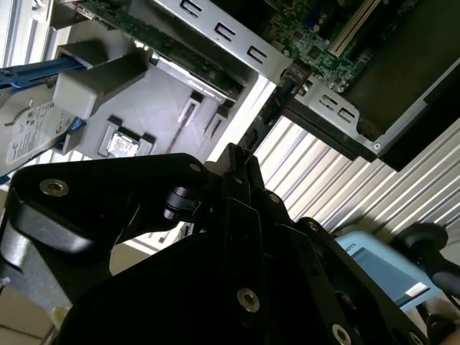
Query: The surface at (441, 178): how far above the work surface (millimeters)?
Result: 0
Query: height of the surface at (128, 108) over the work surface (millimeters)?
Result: 0
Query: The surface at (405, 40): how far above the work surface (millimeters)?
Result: 43
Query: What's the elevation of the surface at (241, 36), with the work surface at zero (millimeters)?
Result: 166
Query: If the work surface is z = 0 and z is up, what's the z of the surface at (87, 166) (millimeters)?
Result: 271
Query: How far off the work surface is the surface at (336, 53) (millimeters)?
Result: 17
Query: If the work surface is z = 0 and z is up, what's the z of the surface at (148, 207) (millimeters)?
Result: 265
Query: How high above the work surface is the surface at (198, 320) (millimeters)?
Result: 306
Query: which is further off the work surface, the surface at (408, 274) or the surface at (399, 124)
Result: surface at (399, 124)
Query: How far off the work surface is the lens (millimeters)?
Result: 342
